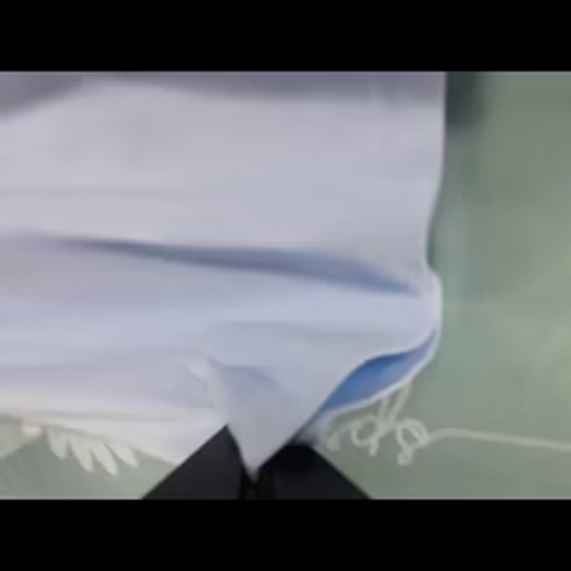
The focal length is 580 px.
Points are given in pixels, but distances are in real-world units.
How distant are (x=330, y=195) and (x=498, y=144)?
5.1 centimetres

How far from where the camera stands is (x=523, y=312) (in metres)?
0.18

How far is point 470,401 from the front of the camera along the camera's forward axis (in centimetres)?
20.9

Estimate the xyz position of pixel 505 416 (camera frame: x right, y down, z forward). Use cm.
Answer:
(9.1, 3.5, 20.5)

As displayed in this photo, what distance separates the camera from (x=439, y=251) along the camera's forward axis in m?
0.19

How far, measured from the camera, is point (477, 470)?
8.73 inches

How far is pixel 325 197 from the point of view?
190 mm

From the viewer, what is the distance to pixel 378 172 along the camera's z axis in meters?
0.18

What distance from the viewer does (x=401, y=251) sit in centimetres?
19.2

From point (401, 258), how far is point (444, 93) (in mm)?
52

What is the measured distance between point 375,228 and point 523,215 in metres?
0.04

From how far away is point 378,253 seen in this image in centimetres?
19.4

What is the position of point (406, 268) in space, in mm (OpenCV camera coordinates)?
(53, -16, 194)

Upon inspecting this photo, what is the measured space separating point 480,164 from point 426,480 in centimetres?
12.8

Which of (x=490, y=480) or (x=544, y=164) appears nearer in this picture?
(x=544, y=164)

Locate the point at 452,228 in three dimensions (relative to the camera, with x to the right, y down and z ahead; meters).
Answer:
(0.064, -0.028, 0.182)

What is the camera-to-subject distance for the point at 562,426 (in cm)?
19.7

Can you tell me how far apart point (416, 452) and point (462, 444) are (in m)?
0.02

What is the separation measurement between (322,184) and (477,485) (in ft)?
0.43
